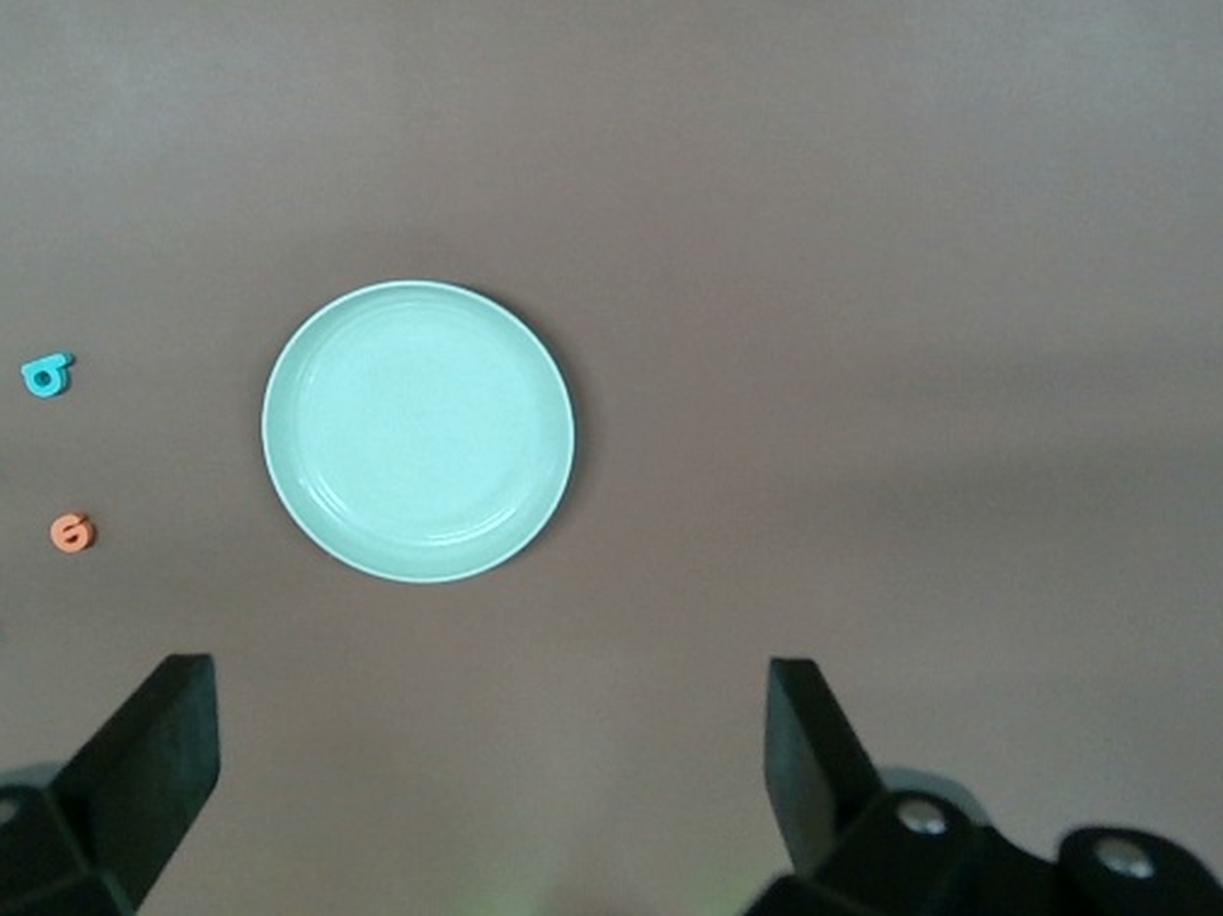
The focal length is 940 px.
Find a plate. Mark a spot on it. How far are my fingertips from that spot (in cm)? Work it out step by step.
Where the fingertips would meet: pixel (501, 679), depth ≈ 16.4 cm
Plate: pixel (420, 408), depth ≈ 61.0 cm
Forward = object depth − fingertip depth = 61.0 − 16.4 = 44.6 cm
Right of the fingertips ≈ -8.2 cm
Down from the fingertips ≈ -1.4 cm
Total distance = √(forward² + right² + down²) = √(44.6² + (-8.2)² + (-1.4)²) = 45.4 cm
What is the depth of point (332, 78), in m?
0.58
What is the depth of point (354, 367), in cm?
60.6
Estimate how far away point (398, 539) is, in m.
0.62
